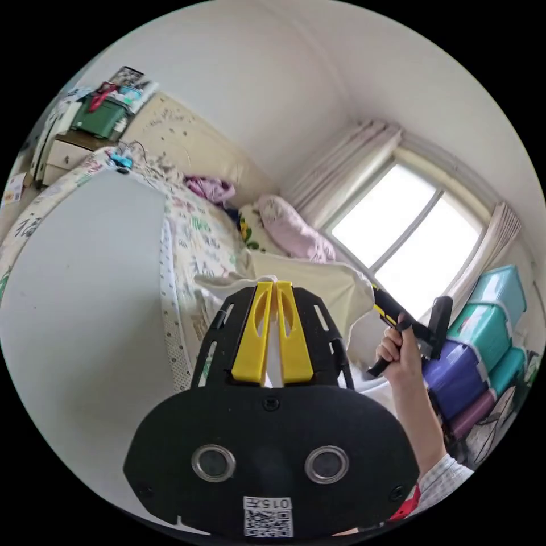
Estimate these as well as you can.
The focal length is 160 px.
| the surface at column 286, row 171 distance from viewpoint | 1.98 metres |
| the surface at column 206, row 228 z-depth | 0.94 metres |
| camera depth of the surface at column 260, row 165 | 1.76 metres |
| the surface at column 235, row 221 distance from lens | 1.50 metres |
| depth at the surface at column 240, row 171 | 1.66 metres |
